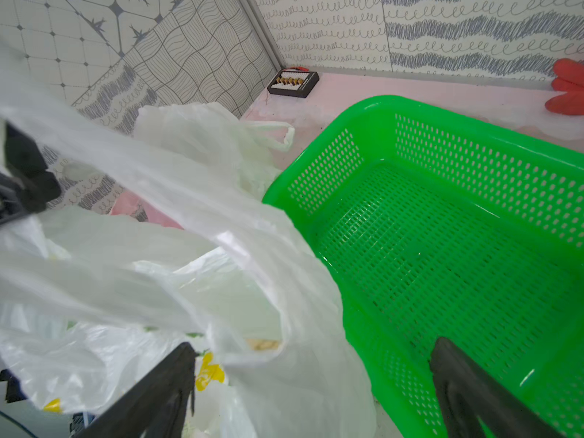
Along the camera's viewing axis, the plain white bag at (205,133) is 308 millimeters out.
The estimated depth of pixel (201,41) from the camera is 634 millimeters.
In camera coordinates, pixel (358,172) has a depth of 413 millimeters.
